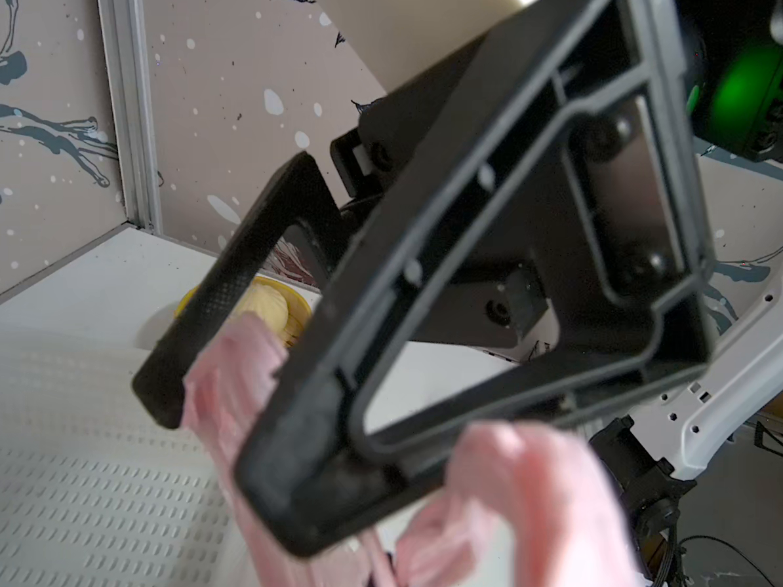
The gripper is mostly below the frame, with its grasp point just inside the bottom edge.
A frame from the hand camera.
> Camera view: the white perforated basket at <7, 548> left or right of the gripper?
left
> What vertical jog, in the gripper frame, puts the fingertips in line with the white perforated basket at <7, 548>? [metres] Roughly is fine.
down 0.23
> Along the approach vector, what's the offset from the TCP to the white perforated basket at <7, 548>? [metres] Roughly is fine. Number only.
0.18
